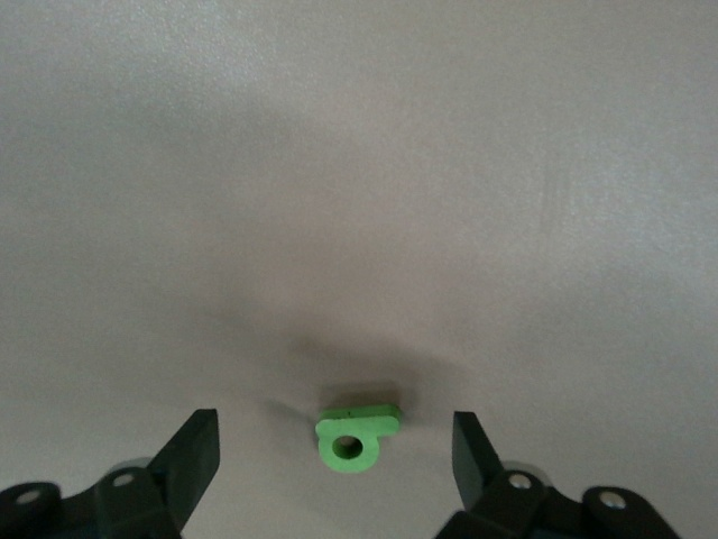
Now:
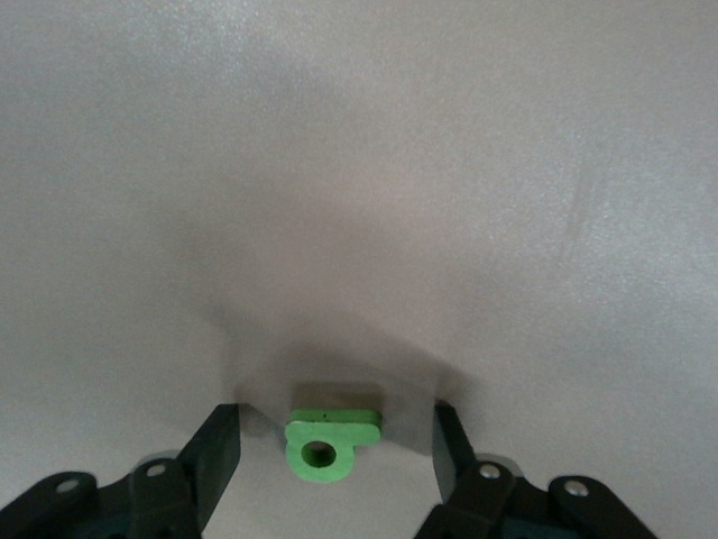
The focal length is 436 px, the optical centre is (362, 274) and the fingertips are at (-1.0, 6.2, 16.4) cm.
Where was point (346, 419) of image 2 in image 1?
[368, 414]
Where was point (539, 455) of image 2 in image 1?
[542, 429]
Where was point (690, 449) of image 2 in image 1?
[679, 410]
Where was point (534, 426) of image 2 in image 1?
[535, 404]
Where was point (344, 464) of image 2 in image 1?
[371, 454]
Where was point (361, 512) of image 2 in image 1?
[391, 497]
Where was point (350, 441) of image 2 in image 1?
[374, 433]
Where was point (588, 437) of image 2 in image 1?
[585, 409]
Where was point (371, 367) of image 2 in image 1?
[385, 366]
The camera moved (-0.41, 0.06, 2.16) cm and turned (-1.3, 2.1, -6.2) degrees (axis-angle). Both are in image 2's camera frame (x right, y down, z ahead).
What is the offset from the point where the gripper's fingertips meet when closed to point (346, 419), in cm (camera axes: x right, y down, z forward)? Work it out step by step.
Same point in image 1: (368, 414)
Lens distortion: small
Corrected for the turn = (368, 414) rotated by (1.3, -2.1, 6.2) degrees = (338, 402)
Shift in y = 402 - 419 = -17 px
Pixels from centre = 402 - 274 = 128 px
Depth = (focal length × move down - pixels from centre × move ahead) / shift = (436 × 0.06 - 128 × 2.16) / (-17) = (26.16 - 276.48) / (-17) = -250.32 / (-17) = 14.7 cm
Right of the camera = (x - centre x) × depth / focal length = (346 - 362) × 14.7 / 436 = -0.5 cm
Down from the camera = (y - centre y) × depth / focal length = (419 - 274) × 14.7 / 436 = 4.9 cm
From the fingertips = (right, down, depth) - fingertips = (-0.5, 4.9, 14.7) - (-1.0, 6.2, 16.4) = (0.5, -1.3, -1.7) cm
If I closed now, would that point be between the fingertips? maybe
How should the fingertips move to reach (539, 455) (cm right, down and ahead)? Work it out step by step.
Same point in image 1: (542, 429)
Lens distortion: small
Corrected for the turn = (542, 429) rotated by (1.3, -2.1, 6.2) degrees = (505, 433)
Shift in x = 505 - 539 = -34 px
Pixels from centre = 505 - 362 = 143 px
Depth = (focal length × move right - pixels from centre × move ahead) / shift = (436 × (-0.41) - 143 × 2.16) / (-34) = (-178.76 - 308.88) / (-34) = -487.64 / (-34) = 14.3 cm
Right of the camera = (x - centre x) × depth / focal length = (539 - 362) × 14.3 / 436 = 5.8 cm
Down from the camera = (y - centre y) × depth / focal length = (455 - 274) × 14.3 / 436 = 5.9 cm
From the fingertips = (right, down, depth) - fingertips = (5.8, 5.9, 14.3) - (-1.0, 6.2, 16.4) = (6.8, -0.3, -2.1) cm
If I closed now, would that point be between the fingertips? no
